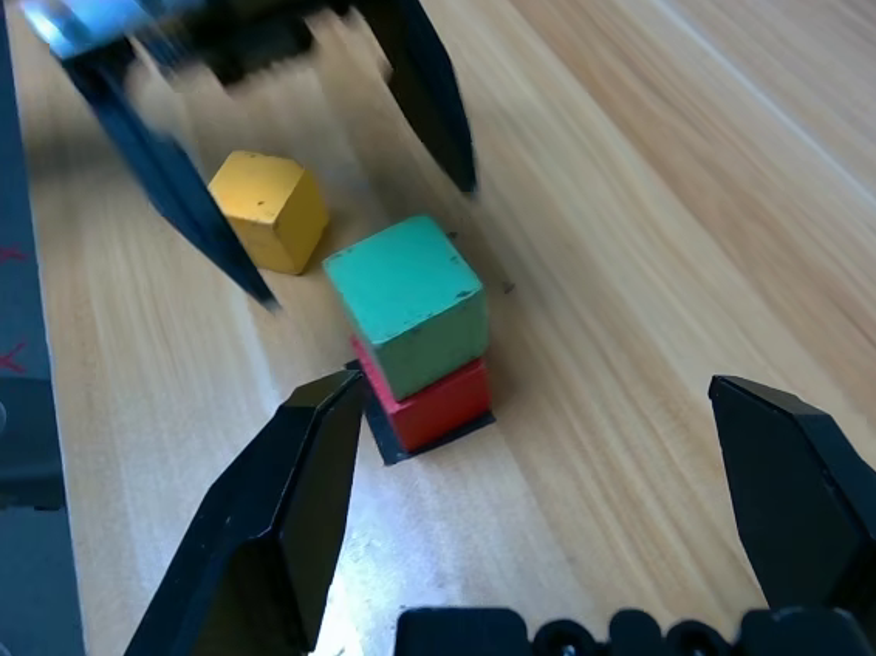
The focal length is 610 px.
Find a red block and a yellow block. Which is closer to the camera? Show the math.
Red block: at (441, 403), depth ≈ 23.3 cm
Yellow block: at (270, 209), depth ≈ 27.3 cm
Depths: 23.3 < 27.3
Closer to the camera: red block
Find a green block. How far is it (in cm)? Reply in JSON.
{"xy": [409, 305], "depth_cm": 19.6}
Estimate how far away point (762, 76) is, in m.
0.365
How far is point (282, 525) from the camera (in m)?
0.081
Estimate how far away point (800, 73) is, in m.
0.363
